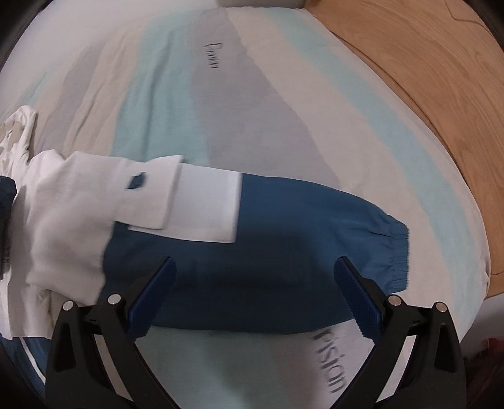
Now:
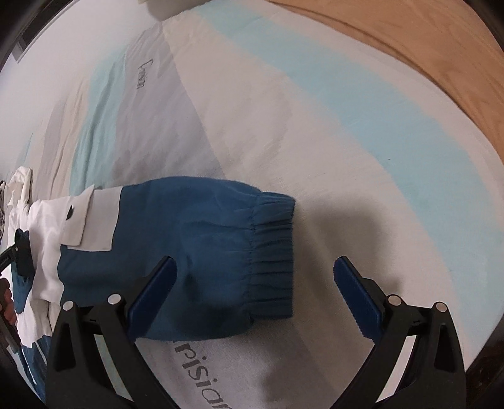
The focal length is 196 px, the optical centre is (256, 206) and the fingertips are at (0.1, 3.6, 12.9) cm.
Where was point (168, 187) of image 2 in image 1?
[312, 192]
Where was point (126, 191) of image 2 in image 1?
[251, 180]
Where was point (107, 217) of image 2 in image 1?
[218, 203]
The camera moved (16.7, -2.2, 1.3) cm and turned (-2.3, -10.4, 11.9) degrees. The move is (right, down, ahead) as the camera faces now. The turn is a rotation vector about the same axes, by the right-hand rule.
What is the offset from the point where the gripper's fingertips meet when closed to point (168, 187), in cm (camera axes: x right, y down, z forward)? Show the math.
Match in image 1: (312, 192)
Lens distortion: small
Without the rotation = (312, 192) rotated by (2.3, 10.4, -11.9) degrees = (348, 167)
Parallax in x = 348 − 168 = 180 px
Pixels from centre = 348 − 256 = 92 px
Depth = (focal length × move right − pixels from centre × move ahead) / parallax = (196 × 16.7 − 92 × 1.3) / 180 = (3273.2 − 119.6) / 180 = 3153.6 / 180 = 17.5 cm
Right of the camera ≈ -8.4 cm
Down from the camera ≈ -1.8 cm
From the fingertips = (right, down, depth) − fingertips = (-8.4, -1.8, 17.5) − (0.1, 3.6, 12.9) = (-8.5, -5.4, 4.6) cm
Between the fingers? no
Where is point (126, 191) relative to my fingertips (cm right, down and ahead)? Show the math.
Match in image 1: (251, 180)
Lens distortion: too large to triangulate
Depth by eye ≈ 18.0 cm
Right of the camera ≈ -14.2 cm
Down from the camera ≈ -1.6 cm
From the fingertips = (right, down, depth) − fingertips = (-14.2, -1.6, 18.0) − (0.1, 3.6, 12.9) = (-14.3, -5.2, 5.1) cm
Between the fingers? no
